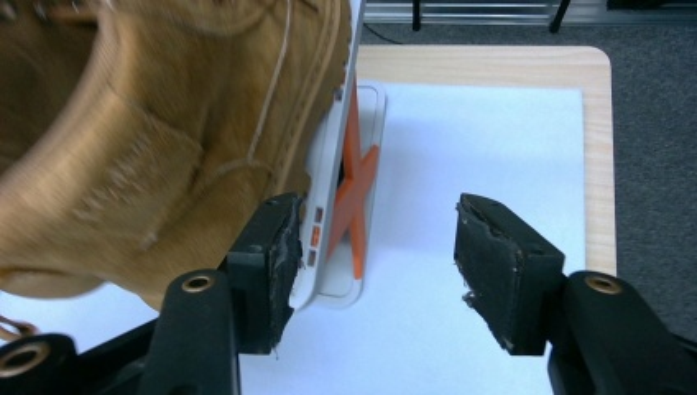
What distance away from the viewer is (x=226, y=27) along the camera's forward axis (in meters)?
0.14

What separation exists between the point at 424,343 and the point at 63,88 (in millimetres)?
335

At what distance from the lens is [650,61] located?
3.478ft

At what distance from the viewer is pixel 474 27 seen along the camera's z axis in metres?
1.16

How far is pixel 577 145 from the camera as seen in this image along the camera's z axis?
1.211ft

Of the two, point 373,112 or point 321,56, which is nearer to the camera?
point 321,56

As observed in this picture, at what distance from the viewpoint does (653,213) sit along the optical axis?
977mm

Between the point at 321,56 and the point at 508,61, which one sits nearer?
the point at 321,56

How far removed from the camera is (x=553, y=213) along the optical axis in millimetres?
356

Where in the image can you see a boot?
[150, 148]

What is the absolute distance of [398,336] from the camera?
353 mm

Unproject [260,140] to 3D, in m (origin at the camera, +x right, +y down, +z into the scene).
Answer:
(-0.042, -0.027, 0.173)

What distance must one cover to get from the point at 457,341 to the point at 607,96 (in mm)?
310

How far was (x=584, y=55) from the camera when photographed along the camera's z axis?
405 mm

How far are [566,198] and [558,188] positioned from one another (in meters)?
0.01

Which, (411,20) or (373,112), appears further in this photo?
(411,20)

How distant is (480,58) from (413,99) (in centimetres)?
9.7

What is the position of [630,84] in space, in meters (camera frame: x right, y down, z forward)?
(0.845, -0.336, 1.060)
